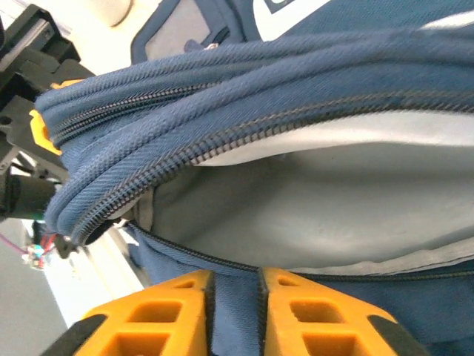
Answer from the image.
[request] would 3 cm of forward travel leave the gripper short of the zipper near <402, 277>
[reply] no
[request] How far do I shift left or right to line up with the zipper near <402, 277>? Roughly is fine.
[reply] 6 cm right.
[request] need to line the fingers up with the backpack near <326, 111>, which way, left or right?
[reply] Right!
